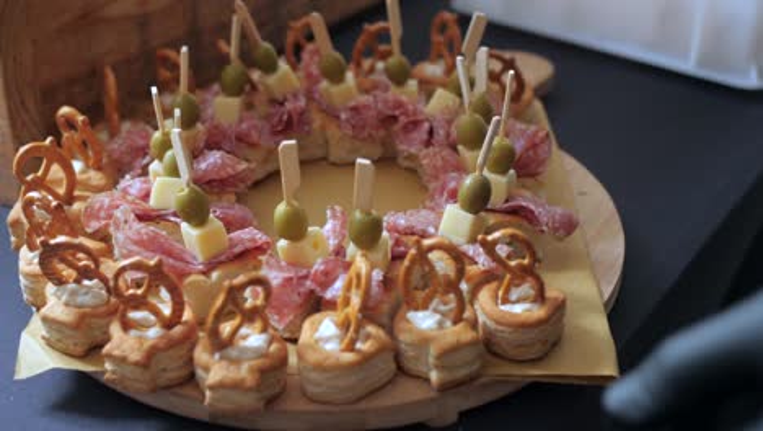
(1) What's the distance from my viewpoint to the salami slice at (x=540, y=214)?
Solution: 79.3 centimeters
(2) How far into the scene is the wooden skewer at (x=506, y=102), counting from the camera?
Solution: 80.2 centimeters
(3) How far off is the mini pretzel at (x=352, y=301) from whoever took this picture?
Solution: 71.5 centimeters
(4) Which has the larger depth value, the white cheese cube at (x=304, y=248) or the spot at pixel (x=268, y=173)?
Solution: The spot at pixel (x=268, y=173)
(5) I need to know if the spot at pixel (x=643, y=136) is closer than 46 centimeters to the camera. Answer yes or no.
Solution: No
